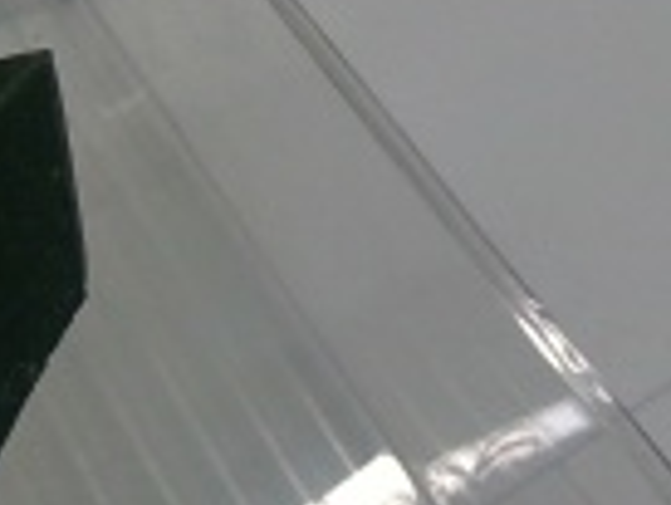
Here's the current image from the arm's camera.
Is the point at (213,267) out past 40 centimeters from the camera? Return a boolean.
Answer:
False
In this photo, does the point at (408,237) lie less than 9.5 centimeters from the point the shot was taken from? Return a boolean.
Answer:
False
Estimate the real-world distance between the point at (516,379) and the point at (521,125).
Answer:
6.9 centimeters
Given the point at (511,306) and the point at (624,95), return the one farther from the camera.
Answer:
The point at (624,95)
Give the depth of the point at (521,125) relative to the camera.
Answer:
25.3 centimeters
